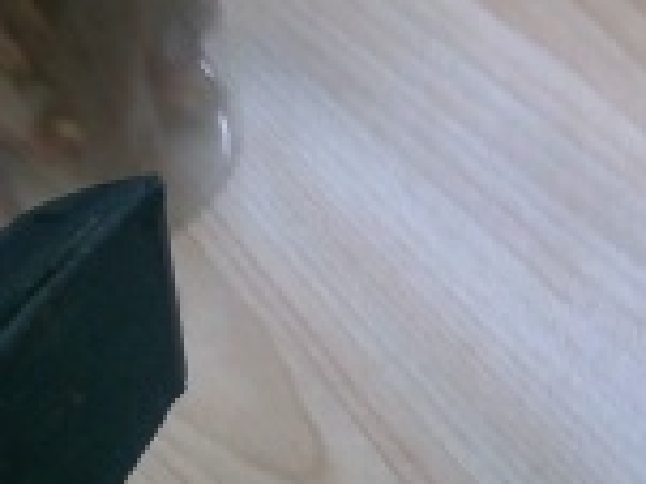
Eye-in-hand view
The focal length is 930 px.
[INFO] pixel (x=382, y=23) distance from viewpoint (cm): 20.4
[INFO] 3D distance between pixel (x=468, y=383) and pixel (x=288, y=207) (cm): 4.8
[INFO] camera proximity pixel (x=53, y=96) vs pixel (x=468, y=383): pixel (x=53, y=96)
